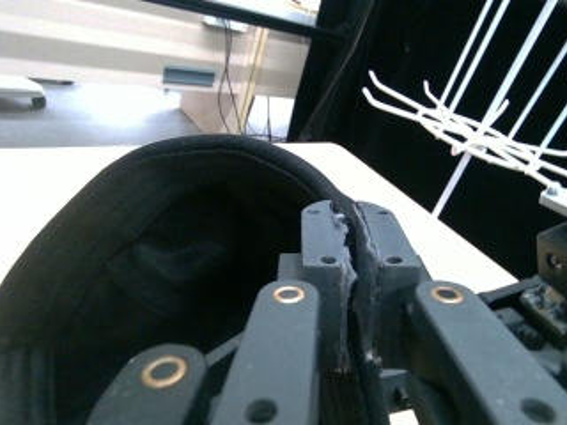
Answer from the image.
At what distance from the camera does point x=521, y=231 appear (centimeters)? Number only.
99.3
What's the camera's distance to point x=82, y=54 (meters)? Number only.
1.266
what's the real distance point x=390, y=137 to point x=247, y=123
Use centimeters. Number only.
75.8
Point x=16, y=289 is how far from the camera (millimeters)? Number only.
162
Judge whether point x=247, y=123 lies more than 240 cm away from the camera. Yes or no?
No
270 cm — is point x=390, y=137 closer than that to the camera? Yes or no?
Yes
